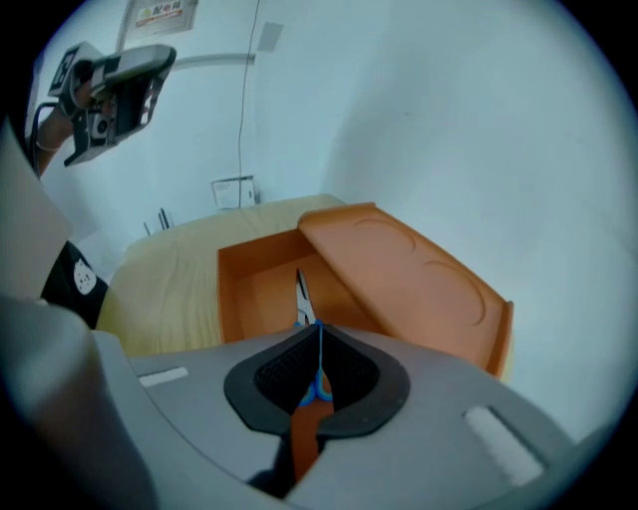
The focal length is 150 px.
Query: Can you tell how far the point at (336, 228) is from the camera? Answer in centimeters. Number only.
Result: 18.7
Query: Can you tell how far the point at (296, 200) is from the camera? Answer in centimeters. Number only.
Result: 42.9
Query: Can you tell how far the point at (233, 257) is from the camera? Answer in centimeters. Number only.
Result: 17.1
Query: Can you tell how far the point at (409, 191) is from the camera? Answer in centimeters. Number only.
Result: 26.8
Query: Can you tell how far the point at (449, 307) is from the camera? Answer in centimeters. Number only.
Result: 10.8
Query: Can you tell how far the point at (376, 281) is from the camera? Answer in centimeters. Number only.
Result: 13.1
